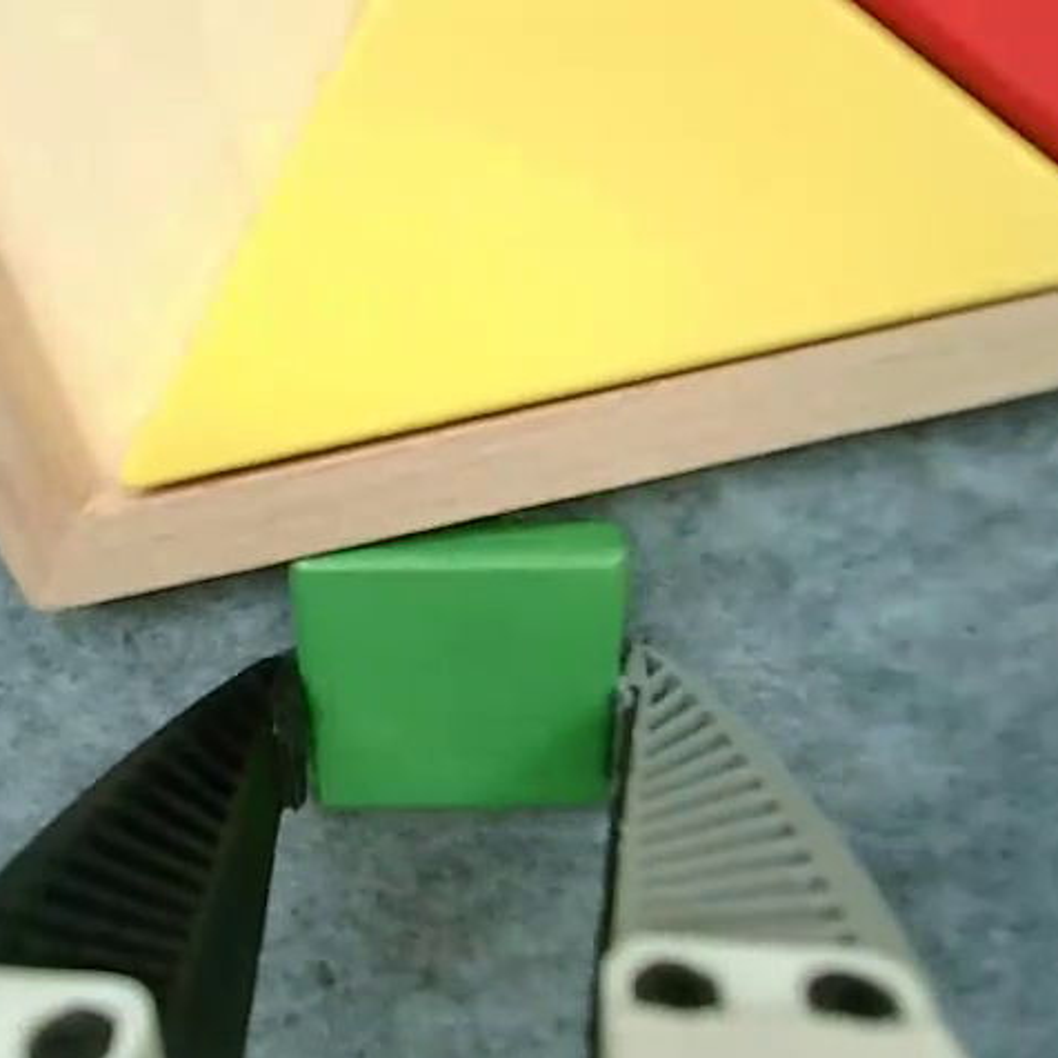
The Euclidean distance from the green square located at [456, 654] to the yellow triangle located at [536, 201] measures 2 inches.
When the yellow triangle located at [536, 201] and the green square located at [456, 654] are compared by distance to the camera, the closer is the yellow triangle.
